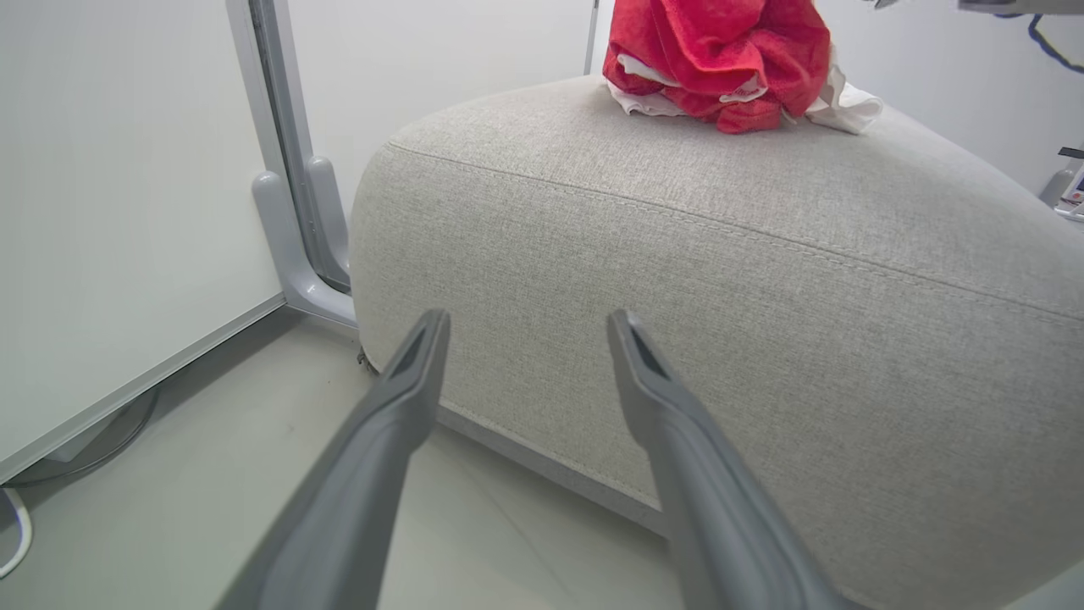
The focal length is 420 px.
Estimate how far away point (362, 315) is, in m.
0.393
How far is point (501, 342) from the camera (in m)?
0.310
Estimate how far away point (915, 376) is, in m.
0.199
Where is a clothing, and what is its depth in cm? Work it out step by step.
Position in the image: (720, 58)
Edge pixels: (603, 66), (829, 66)
Size in the image = 829 − 603 = 226 px
Real size ≈ 15.1 cm
Depth = focal length × real size / size in the image = 420 × 15.1 / 226 = 28.1 cm
